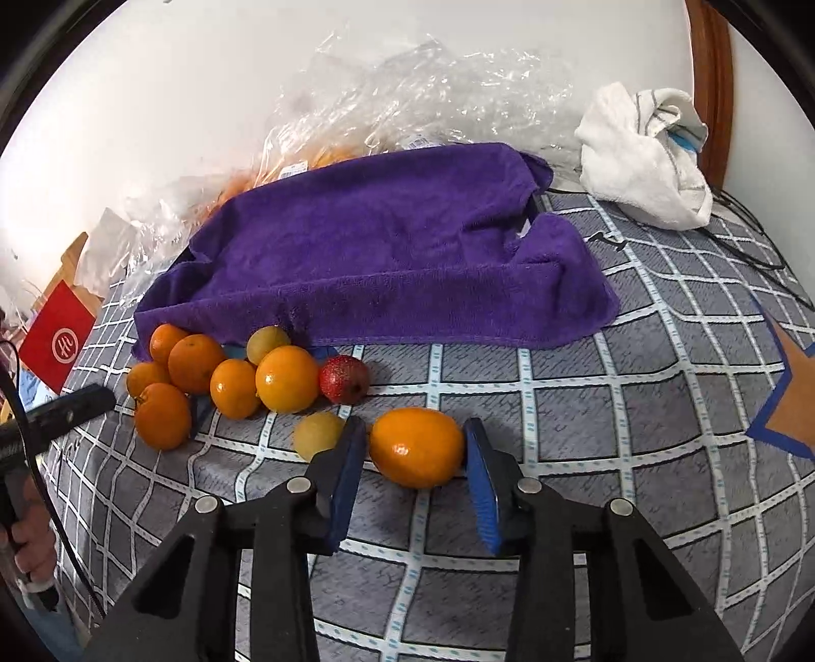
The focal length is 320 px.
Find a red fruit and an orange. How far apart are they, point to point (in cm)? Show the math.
Red fruit: pixel (344, 380), depth ≈ 13.9 cm
Orange: pixel (415, 458), depth ≈ 10.0 cm
Gap across the image ≈ 3.9 cm
Depth gap = 13.9 − 10.0 = 3.9 cm
Distance = √(gap across the image² + depth gap²) = √(3.9² + 3.9²) = 5.5 cm
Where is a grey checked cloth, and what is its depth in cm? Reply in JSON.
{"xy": [585, 407], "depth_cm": 12.0}
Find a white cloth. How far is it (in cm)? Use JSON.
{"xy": [647, 152], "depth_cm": 15.4}
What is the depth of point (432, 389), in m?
0.14
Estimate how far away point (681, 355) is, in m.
0.11
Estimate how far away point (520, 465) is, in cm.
11.2
